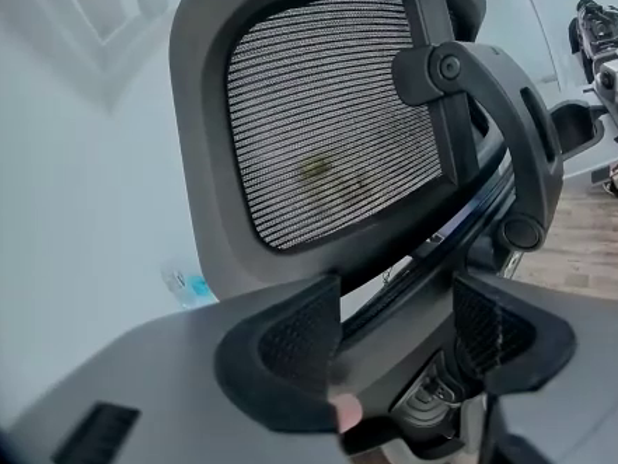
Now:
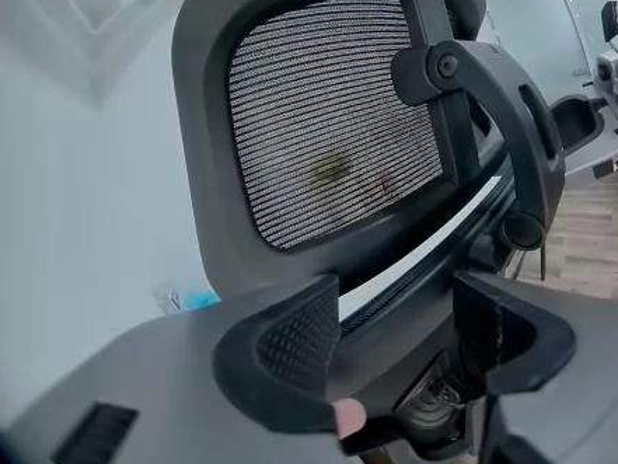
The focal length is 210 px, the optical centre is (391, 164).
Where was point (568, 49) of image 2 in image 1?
[537, 57]
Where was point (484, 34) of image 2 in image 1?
hidden
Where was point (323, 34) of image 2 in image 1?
moved
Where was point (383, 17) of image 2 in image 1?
moved
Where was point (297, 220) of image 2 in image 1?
moved
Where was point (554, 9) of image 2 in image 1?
[525, 21]
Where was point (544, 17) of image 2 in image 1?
[516, 28]
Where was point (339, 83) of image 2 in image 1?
moved
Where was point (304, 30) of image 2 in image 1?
moved
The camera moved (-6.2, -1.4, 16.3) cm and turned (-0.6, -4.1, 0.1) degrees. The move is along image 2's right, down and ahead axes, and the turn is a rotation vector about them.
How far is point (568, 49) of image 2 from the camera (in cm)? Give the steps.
In image 1: (537, 57)
Lens distortion: too large to triangulate
Depth ~ 162.9 cm
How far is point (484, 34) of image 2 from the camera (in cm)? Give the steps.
In image 1: hidden, so can't triangulate
Depth ~ 202.7 cm
